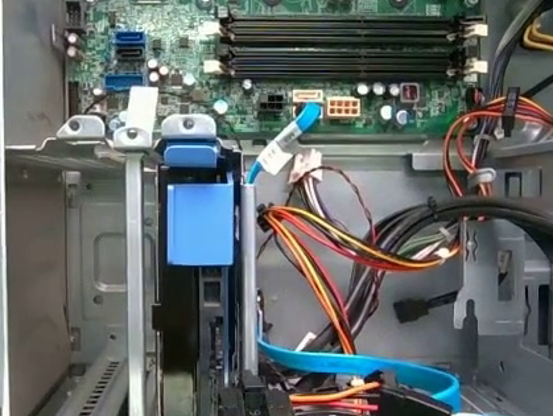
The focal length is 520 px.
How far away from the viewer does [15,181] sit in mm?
218

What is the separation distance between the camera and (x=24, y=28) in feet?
0.778

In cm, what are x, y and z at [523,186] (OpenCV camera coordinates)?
(12.7, -1.1, 28.2)

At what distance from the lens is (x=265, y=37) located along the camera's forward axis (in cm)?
30.2

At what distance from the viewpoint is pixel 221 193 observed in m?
0.167

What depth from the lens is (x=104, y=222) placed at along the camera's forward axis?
31.3 centimetres

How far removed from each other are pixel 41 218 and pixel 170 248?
0.129m

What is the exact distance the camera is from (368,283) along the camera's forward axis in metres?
0.271

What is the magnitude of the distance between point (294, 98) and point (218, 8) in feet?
0.215

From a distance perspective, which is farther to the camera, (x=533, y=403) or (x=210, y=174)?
(x=533, y=403)

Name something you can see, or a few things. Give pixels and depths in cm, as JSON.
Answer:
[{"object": "disk", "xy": [199, 270], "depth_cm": 17.1}]

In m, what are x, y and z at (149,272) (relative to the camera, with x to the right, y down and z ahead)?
(-0.043, 0.022, 0.172)

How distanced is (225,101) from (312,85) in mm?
52

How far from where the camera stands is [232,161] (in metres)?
0.177

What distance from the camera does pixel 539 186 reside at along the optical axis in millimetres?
271

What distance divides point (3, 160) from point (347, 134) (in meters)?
0.213

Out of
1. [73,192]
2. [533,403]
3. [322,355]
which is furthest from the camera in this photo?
[73,192]
